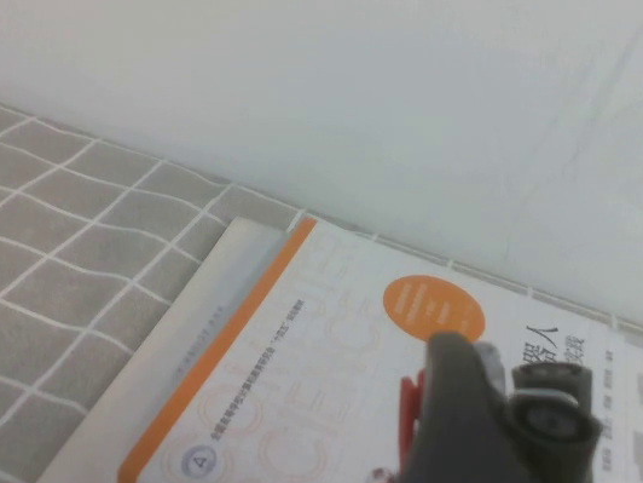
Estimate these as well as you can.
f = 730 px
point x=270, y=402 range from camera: 29.4 centimetres.
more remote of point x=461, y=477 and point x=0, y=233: Point x=0, y=233.
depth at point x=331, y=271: 37.4 centimetres.
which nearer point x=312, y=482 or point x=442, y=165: Point x=312, y=482.
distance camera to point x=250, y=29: 42.7 centimetres.
